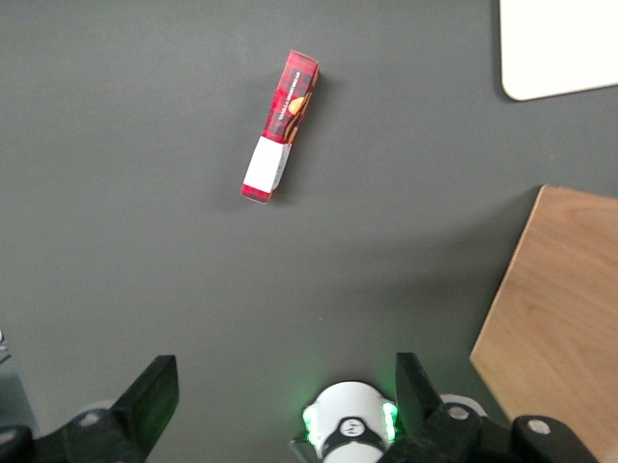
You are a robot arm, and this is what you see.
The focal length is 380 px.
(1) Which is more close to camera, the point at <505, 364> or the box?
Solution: the box
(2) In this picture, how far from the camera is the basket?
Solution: no basket visible
